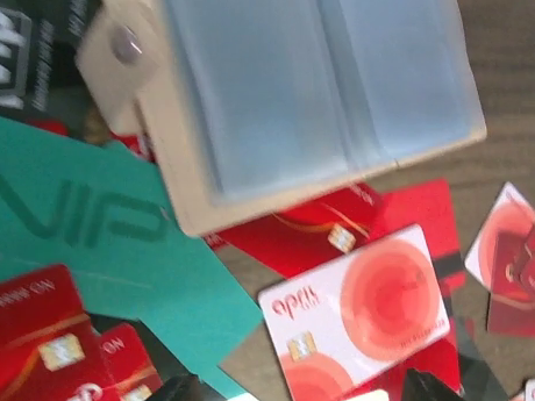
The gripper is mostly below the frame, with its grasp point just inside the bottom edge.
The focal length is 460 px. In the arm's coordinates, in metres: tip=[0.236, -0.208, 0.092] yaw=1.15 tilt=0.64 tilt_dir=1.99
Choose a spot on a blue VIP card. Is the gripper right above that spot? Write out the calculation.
Blue VIP card: pixel (20, 198)
Where the gripper would land: (206, 334)
Gap right in the picture ≈ -0.060 m
Gap up in the picture ≈ 0.049 m
Picture right, in the arm's axes = (cos(yaw), sin(yaw)) = (cos(1.15), sin(1.15)) = (0.408, 0.913)
Picture up, in the arm's axes = (-sin(yaw), cos(yaw)) = (-0.913, 0.408)
Move = gap right · picture right + gap up · picture up = -0.060 · (0.408, 0.913) + 0.049 · (-0.913, 0.408) = (-0.069, -0.035) m
New position = tip + move = (0.236, -0.208) + (-0.069, -0.035) = (0.167, -0.243) m
Distance to move = √((-0.069)² + (-0.035)²) = 0.077 m
Lined up (within 0.02 m)? 0.077 ≥ 0.02, so no
